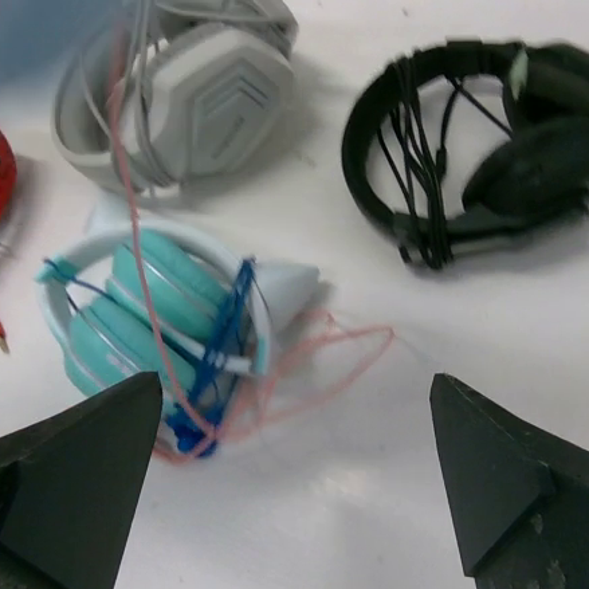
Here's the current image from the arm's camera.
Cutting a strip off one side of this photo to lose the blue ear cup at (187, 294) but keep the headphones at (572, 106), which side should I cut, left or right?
left
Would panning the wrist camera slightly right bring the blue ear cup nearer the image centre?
no
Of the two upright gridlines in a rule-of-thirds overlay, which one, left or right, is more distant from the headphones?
left
